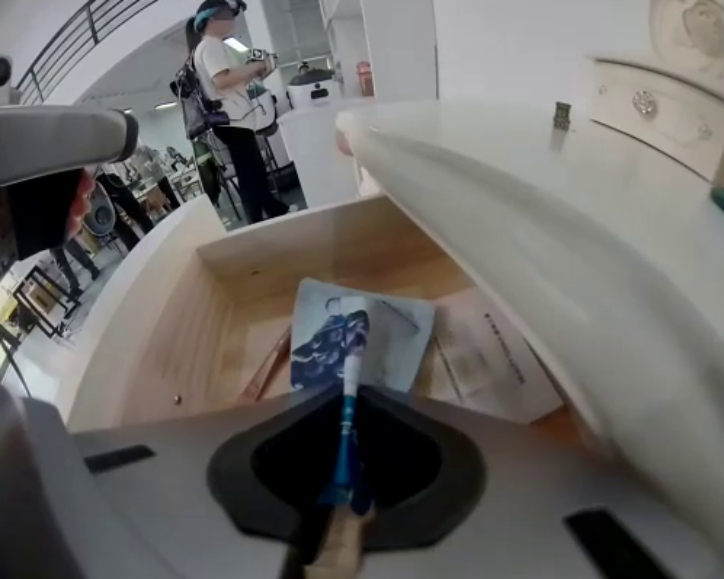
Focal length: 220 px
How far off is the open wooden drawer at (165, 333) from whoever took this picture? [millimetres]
Roughly 117 millimetres.
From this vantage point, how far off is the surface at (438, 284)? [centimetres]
Roughly 19.3 centimetres.
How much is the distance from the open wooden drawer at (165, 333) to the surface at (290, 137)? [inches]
Roughly 32.8 inches.
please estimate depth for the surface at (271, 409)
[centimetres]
Roughly 7.9 centimetres.
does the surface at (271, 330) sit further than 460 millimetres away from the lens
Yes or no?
No.
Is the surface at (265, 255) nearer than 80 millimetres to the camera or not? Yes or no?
No.
